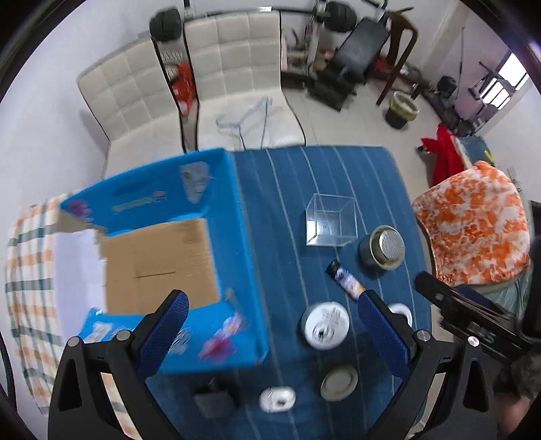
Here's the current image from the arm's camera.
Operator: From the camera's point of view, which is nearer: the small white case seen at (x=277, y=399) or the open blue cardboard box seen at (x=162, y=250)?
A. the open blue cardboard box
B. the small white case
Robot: B
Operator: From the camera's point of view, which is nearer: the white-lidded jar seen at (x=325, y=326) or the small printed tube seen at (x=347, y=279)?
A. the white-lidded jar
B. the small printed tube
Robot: A
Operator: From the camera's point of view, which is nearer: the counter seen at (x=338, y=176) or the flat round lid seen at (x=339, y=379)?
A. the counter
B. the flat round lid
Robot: B
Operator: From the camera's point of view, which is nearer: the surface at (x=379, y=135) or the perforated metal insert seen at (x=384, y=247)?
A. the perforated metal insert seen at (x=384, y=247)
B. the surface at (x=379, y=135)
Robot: A
